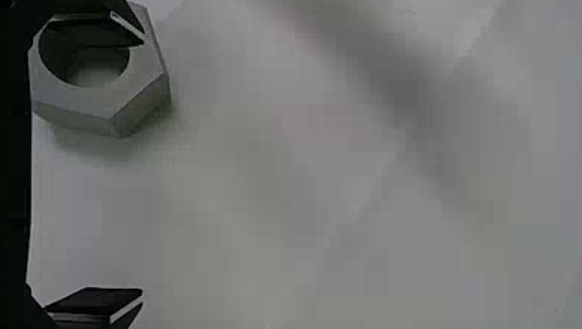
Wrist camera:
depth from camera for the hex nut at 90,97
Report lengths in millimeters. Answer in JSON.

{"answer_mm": 219}

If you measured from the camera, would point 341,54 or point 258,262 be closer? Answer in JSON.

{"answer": "point 258,262"}

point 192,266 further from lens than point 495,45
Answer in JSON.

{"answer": false}

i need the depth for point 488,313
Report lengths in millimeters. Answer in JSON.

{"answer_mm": 341}

